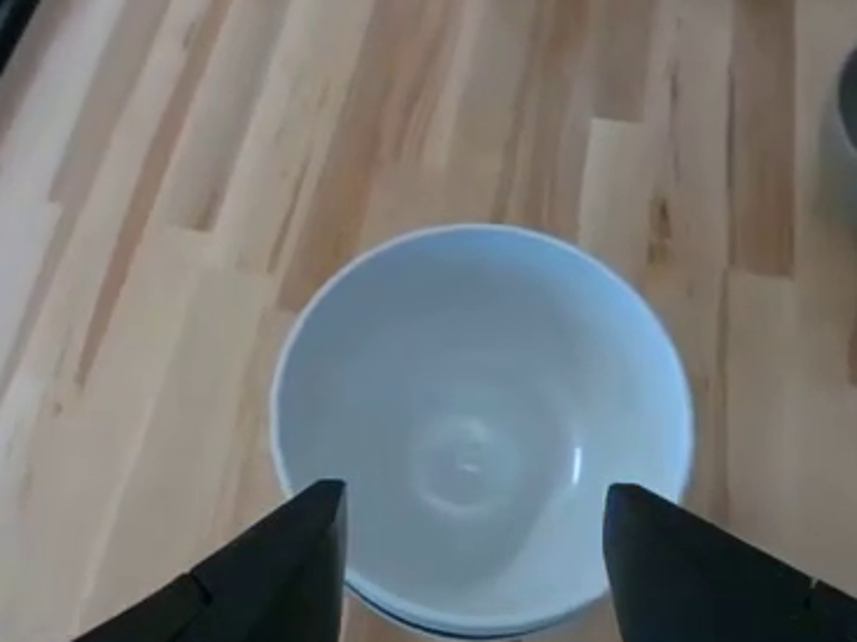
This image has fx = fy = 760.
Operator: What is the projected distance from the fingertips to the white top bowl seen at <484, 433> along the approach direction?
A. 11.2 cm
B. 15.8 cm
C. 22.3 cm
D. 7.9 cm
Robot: C.
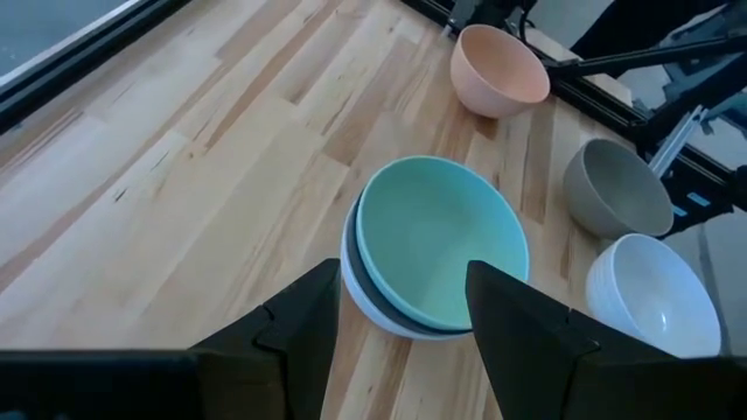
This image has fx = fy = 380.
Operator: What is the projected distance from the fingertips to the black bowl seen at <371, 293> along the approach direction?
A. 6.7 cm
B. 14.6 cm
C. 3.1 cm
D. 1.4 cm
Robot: B.
